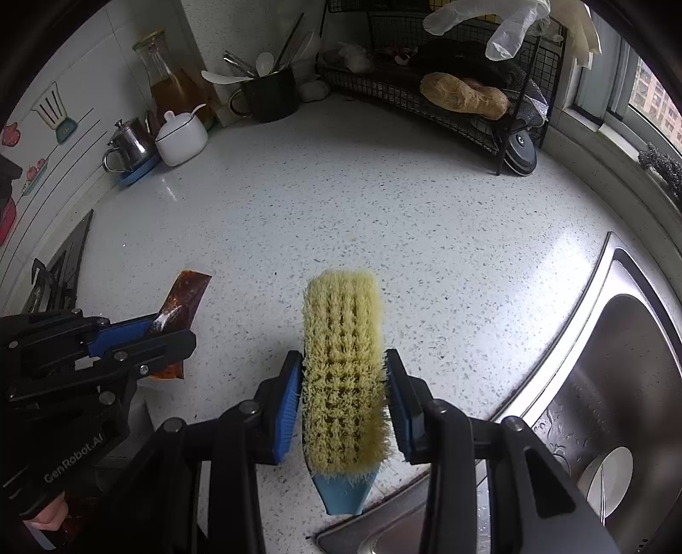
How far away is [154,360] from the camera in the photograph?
0.309ft

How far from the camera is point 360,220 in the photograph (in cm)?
22.0

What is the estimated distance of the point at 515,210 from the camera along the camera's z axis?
0.676ft

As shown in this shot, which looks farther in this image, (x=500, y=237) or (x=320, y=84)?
(x=320, y=84)

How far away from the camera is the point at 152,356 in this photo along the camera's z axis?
0.311 ft

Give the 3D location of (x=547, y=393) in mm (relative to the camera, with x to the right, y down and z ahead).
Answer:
(148, 75, 134)

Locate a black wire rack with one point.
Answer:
[448,115]

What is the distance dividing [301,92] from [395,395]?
1.574 feet

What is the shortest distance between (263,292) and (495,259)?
0.190 metres

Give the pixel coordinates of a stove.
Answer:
(56, 273)

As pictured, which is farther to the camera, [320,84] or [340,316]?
[320,84]

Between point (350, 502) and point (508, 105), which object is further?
point (508, 105)

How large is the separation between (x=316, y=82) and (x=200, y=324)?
0.431 m

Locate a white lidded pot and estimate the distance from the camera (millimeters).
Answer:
[181,137], 299 millimeters

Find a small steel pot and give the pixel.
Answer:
[132, 145]

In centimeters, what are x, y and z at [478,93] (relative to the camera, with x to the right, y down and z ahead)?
(13.6, -20.0, 17.9)

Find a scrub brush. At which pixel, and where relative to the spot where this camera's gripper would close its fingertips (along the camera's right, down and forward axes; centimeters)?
(341, 315), offset (-0.2, -2.6, -1.9)

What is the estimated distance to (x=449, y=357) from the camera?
0.157 metres

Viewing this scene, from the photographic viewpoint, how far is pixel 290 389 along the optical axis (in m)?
0.091

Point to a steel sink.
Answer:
(618, 362)

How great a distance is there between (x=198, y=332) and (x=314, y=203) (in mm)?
157

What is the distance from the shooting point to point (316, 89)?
0.353 meters

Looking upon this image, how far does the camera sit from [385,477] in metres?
0.127
